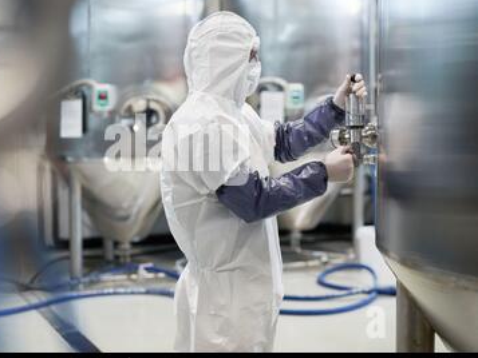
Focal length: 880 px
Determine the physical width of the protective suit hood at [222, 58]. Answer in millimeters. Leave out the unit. 279
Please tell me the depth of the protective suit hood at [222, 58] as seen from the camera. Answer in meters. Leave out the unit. 3.268
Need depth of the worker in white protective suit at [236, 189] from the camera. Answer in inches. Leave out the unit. 125.4
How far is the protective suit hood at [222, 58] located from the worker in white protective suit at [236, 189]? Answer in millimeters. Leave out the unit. 495
